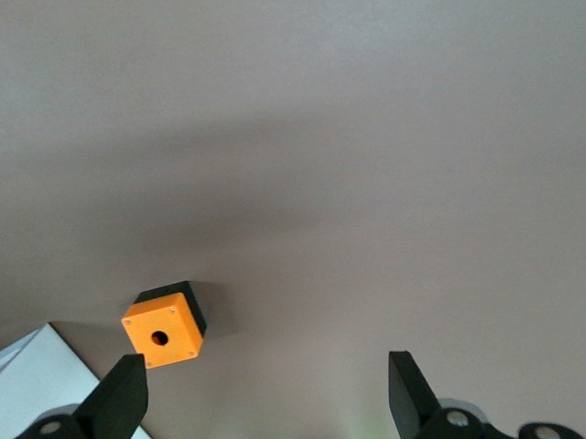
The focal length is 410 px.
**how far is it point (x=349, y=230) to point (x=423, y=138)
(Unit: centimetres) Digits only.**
14.2

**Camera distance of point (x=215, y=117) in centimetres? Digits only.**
47.5

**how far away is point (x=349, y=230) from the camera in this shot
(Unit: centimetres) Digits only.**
52.2

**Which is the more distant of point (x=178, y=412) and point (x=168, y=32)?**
point (x=178, y=412)

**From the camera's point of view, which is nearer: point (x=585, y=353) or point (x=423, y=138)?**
point (x=423, y=138)

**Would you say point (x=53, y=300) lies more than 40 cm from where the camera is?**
Yes

